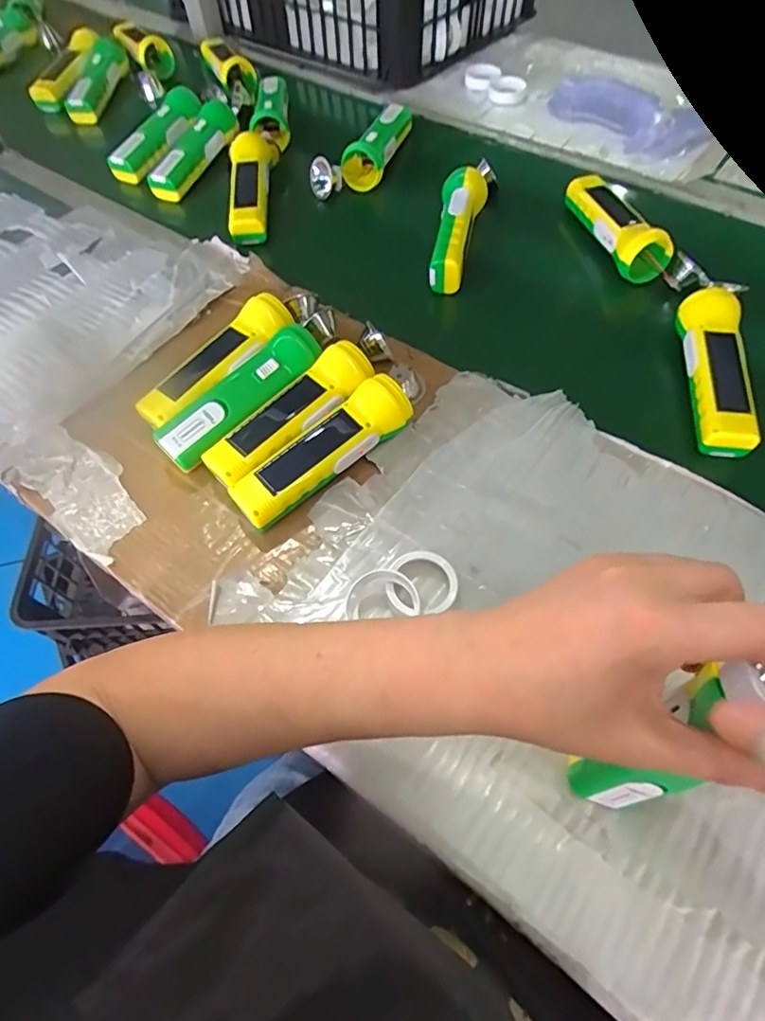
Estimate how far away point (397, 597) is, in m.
0.39
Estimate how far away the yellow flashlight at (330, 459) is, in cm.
44.9
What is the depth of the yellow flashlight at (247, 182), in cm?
66.5
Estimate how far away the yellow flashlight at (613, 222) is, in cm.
61.3
